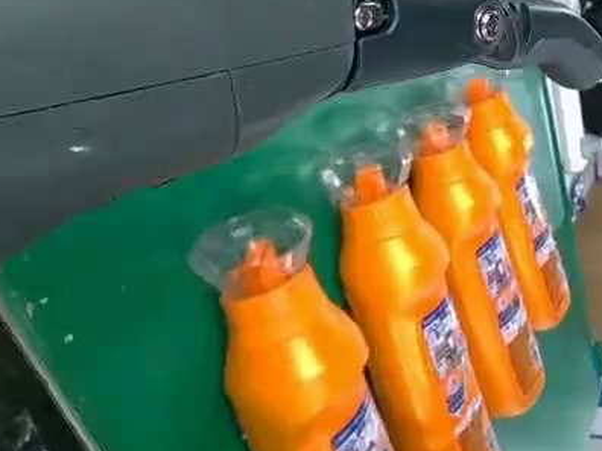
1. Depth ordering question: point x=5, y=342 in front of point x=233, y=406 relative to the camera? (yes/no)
Yes.
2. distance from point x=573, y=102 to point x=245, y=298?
roughly 82.7 cm
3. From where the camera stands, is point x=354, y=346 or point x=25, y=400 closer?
Point x=25, y=400, by the look of it.
